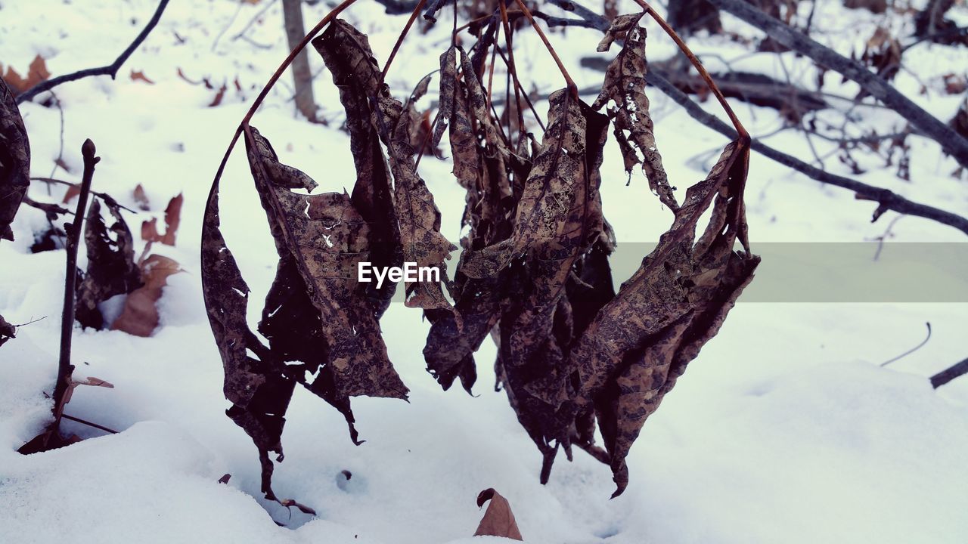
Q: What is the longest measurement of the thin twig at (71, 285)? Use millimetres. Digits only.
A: 157
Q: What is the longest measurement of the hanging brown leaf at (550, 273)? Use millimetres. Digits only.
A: 192
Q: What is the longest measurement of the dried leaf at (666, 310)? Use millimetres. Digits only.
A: 183
